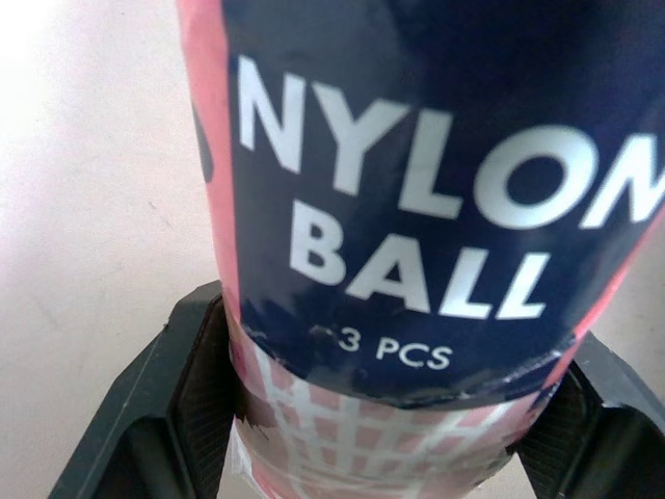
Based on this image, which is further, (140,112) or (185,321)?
(140,112)

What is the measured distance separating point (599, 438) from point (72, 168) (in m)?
0.164

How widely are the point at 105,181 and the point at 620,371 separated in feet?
0.500

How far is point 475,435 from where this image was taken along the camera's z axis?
2.40 inches

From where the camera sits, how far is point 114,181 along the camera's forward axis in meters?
0.140

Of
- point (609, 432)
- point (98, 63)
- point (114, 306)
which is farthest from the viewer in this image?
point (98, 63)

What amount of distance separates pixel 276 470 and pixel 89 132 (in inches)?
5.34

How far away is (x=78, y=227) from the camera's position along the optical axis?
133 millimetres

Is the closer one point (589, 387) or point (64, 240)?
point (589, 387)

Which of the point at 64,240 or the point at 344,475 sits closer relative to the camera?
the point at 344,475

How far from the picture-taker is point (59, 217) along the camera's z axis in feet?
0.438

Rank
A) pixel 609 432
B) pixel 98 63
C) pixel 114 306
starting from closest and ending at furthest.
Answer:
pixel 609 432
pixel 114 306
pixel 98 63

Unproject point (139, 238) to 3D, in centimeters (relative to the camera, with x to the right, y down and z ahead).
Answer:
(-6.4, -0.3, 13.2)

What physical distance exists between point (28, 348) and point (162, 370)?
0.277 feet

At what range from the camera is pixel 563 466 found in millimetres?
65

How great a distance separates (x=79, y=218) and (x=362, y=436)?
0.121 m

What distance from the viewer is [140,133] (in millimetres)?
148

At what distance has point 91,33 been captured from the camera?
6.43 inches

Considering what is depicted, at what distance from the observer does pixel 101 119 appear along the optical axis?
0.149 metres

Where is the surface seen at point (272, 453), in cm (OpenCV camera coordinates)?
(-1.1, 3.7, 7.1)

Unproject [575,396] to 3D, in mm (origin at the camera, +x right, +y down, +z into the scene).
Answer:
(37, 23, 63)

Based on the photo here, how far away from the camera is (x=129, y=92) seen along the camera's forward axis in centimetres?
15.5
